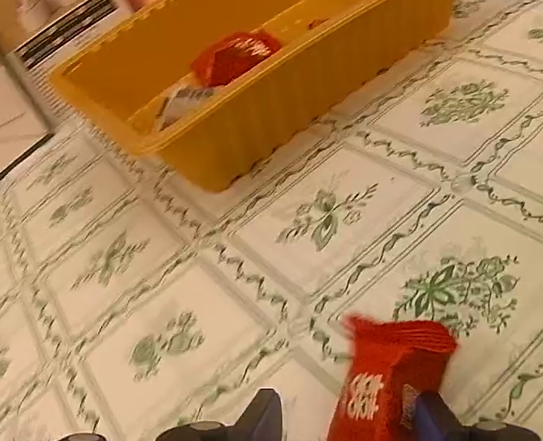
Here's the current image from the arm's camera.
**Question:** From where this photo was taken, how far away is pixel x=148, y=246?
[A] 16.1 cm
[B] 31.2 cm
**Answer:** B

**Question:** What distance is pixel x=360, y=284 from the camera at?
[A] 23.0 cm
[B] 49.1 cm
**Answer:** A

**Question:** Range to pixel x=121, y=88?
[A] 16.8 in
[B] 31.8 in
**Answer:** A

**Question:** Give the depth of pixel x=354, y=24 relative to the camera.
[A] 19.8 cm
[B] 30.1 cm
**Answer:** B

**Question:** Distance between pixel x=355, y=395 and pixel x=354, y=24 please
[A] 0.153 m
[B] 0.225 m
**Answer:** B

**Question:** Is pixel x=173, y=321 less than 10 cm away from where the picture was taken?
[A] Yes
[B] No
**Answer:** B

